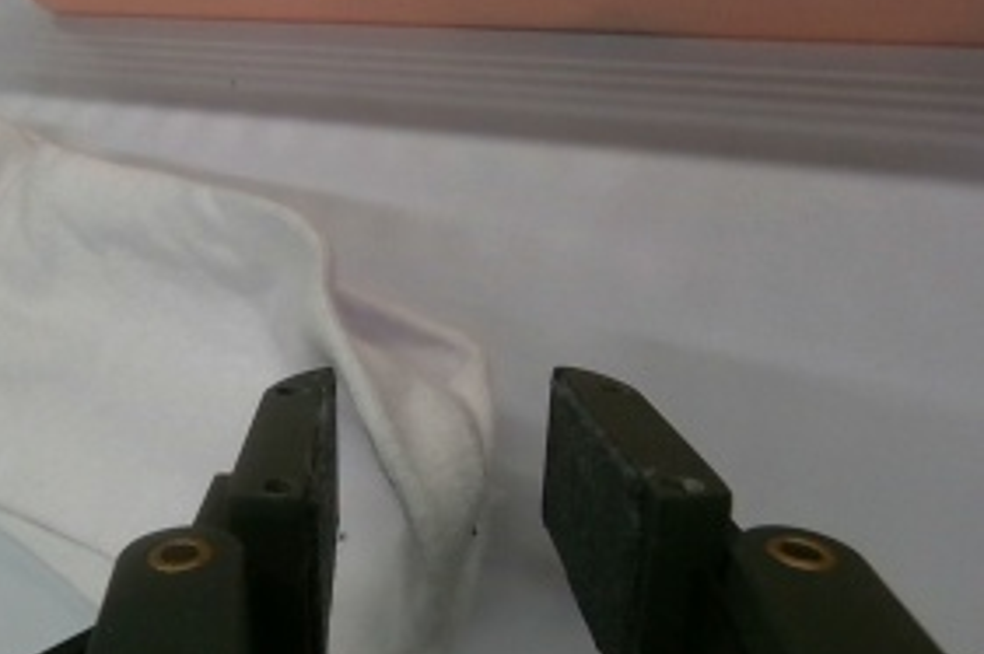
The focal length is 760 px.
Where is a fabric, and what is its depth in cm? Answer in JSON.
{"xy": [26, 320], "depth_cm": 17.5}
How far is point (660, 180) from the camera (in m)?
0.147
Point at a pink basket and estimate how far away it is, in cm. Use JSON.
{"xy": [929, 8], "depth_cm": 13.2}
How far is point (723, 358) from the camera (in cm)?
13.2
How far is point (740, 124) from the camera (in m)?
0.147
